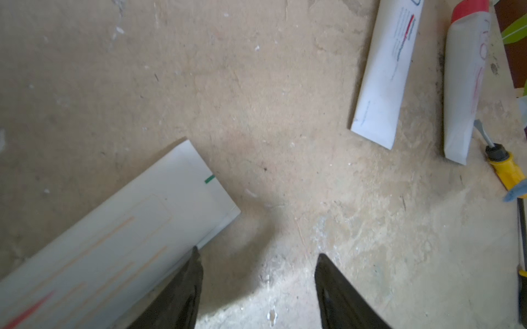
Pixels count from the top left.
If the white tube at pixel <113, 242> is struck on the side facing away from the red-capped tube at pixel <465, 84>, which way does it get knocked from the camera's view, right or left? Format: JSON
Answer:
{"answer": "right"}
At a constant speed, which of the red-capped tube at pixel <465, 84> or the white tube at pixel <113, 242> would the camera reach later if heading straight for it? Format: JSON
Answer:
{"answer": "the red-capped tube"}
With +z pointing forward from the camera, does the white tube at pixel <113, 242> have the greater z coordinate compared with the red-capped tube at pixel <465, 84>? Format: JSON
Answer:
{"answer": "no"}
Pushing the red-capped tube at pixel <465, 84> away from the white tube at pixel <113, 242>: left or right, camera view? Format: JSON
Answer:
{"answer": "right"}
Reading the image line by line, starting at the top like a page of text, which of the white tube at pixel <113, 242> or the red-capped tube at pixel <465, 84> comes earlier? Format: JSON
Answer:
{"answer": "the red-capped tube"}
